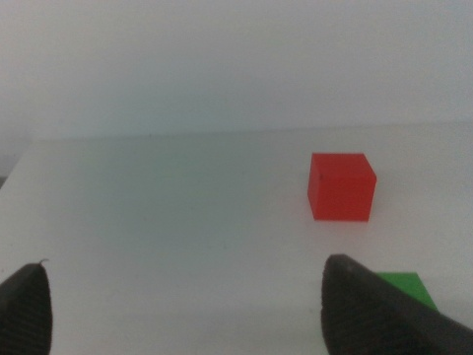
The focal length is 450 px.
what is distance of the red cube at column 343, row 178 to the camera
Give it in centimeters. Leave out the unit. 42.8
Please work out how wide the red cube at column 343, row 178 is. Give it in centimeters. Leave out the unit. 6.2
